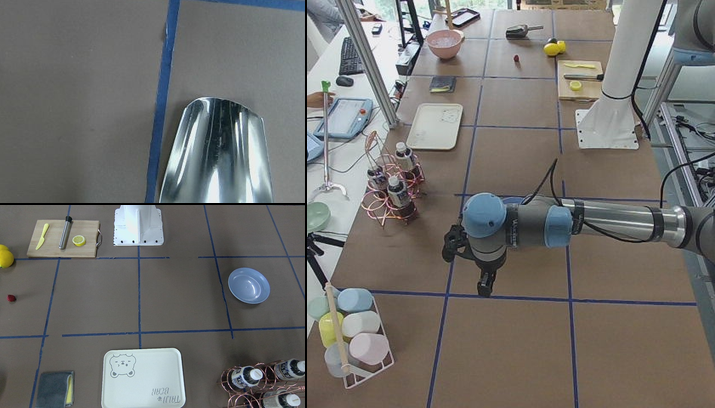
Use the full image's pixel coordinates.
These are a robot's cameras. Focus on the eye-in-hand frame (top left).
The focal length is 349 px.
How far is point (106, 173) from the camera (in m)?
0.336
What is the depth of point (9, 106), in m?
0.336
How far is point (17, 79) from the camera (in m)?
0.334
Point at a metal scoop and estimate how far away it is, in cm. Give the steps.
Position in the image: (215, 190)
Edges: (161, 189), (272, 189)
Size in the image = 272 - 161 = 111 px
Actual size ≈ 9.7 cm
Depth = focal length × actual size / size in the image = 349 × 9.7 / 111 = 30.5 cm
